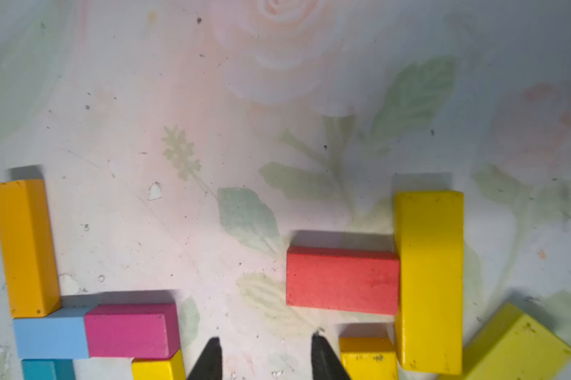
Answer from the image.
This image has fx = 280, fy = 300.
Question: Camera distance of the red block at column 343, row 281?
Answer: Estimated at 15.2 cm.

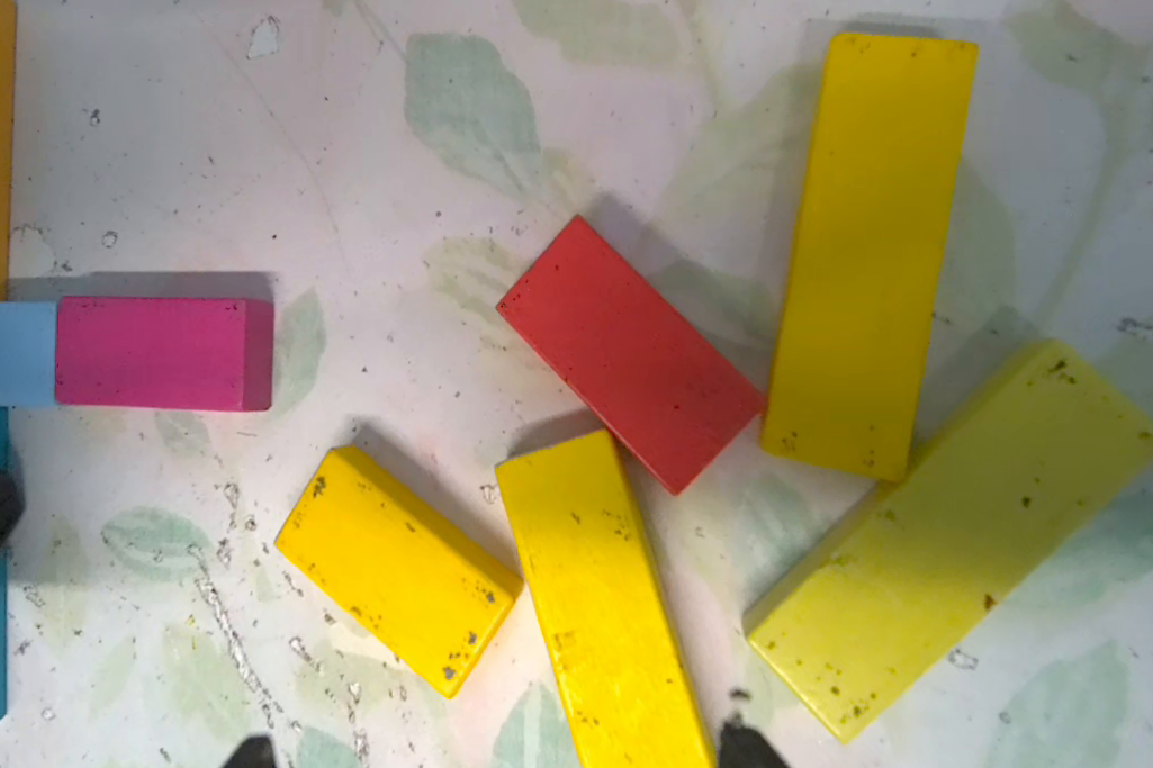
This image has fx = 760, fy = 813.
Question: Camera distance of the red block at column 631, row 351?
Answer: Estimated at 17.8 cm.

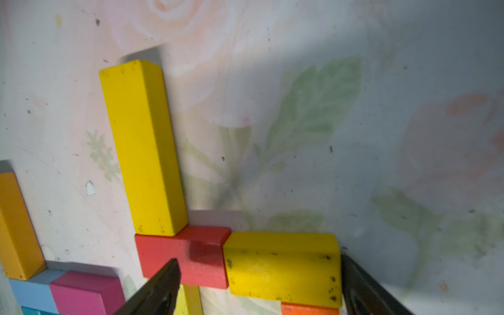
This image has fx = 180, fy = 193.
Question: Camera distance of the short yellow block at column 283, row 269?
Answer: Estimated at 8.9 cm.

